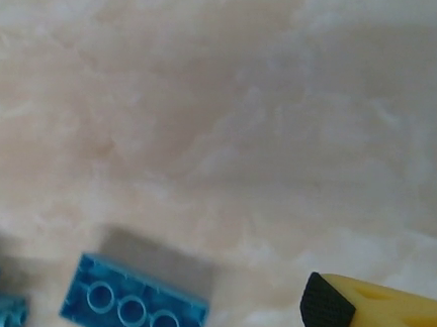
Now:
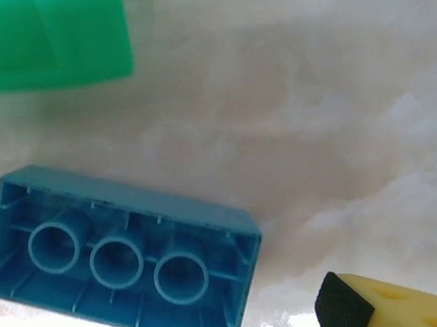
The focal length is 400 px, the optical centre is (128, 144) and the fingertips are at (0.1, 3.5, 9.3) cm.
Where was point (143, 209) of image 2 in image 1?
[151, 284]
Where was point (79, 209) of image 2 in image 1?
[118, 280]
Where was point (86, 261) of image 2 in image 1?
[116, 309]
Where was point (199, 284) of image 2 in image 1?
out of view
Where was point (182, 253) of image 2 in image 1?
[168, 314]
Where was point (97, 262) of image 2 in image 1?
[122, 311]
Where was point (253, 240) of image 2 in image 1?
[204, 312]
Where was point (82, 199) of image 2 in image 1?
[121, 273]
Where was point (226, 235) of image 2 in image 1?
[191, 306]
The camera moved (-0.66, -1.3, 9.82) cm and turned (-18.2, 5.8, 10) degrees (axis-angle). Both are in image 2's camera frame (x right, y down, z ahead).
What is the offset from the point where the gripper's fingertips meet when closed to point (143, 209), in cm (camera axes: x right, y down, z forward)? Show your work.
Match in image 1: (151, 284)
Lens distortion: small
Without the rotation = (151, 284) rotated by (18.2, -5.8, -10) degrees = (122, 150)
Disparity in y = 150 - 209 = -59 px
Pixels from centre = 150 - 144 = 6 px
Depth = (focal length * move down - pixels from centre * move ahead) / disparity = (400 * (-1.3) - 6 * 9.82) / (-59) = (-520 - 58.92) / (-59) = -578.92 / (-59) = 9.8 cm
Right of the camera = (x - centre x) * depth / focal length = (143 - 128) * 9.8 / 400 = 0.4 cm
Down from the camera = (y - centre y) * depth / focal length = (209 - 144) * 9.8 / 400 = 1.6 cm
From the fingertips = (right, down, depth) - fingertips = (0.4, 1.6, 9.8) - (0.1, 3.5, 9.3) = (0.3, -1.9, 0.5) cm
Between the fingers? maybe
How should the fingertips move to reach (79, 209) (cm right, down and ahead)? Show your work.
Match in image 1: (118, 280)
Lens distortion: small
Without the rotation = (118, 280) rotated by (18.2, -5.8, -10) degrees = (91, 152)
Disparity in y = 152 - 209 = -57 px
Pixels from centre = 152 - 144 = 8 px
Depth = (focal length * move down - pixels from centre * move ahead) / disparity = (400 * (-1.3) - 8 * 9.82) / (-57) = (-520 - 78.56) / (-57) = -598.56 / (-57) = 10.5 cm
Right of the camera = (x - centre x) * depth / focal length = (79 - 128) * 10.5 / 400 = -1.3 cm
Down from the camera = (y - centre y) * depth / focal length = (209 - 144) * 10.5 / 400 = 1.7 cm
From the fingertips = (right, down, depth) - fingertips = (-1.3, 1.7, 10.5) - (0.1, 3.5, 9.3) = (-1.4, -1.8, 1.2) cm
Between the fingers? no
